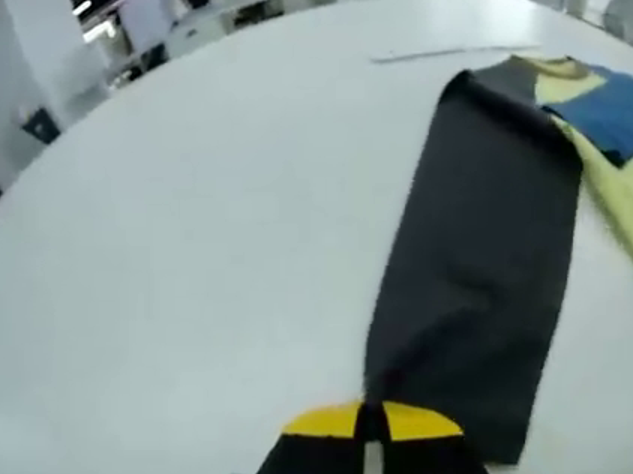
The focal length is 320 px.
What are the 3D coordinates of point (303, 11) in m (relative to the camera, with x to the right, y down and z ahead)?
(-0.065, -0.645, 0.760)

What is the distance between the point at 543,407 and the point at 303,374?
4.40 inches

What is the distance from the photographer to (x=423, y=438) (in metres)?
0.08

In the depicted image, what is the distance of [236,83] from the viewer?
0.42m

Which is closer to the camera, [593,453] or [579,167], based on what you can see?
[593,453]

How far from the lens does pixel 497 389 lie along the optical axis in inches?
4.42

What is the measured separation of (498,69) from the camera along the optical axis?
11.79 inches

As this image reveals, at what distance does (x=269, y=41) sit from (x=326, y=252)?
57.1cm

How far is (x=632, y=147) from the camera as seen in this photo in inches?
6.84

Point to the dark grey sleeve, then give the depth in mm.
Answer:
[485,261], 154 mm

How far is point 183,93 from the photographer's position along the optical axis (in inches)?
18.78

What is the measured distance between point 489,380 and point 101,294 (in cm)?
27.4

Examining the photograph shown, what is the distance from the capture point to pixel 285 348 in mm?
152

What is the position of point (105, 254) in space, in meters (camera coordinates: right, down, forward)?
(-0.194, 0.008, 0.250)

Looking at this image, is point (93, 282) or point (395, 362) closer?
point (395, 362)

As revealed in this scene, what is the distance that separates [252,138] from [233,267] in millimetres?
148

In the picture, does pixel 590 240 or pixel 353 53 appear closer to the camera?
pixel 590 240

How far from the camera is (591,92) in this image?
24.4cm
